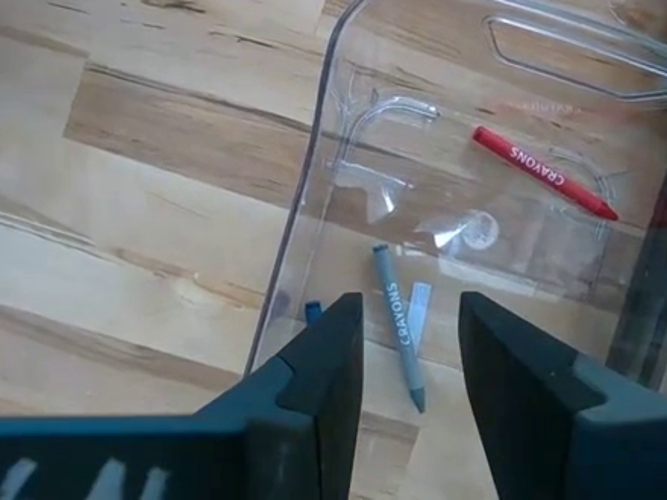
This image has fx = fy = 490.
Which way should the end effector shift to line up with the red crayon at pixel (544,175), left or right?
right

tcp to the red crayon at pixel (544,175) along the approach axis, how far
about 6.0 in

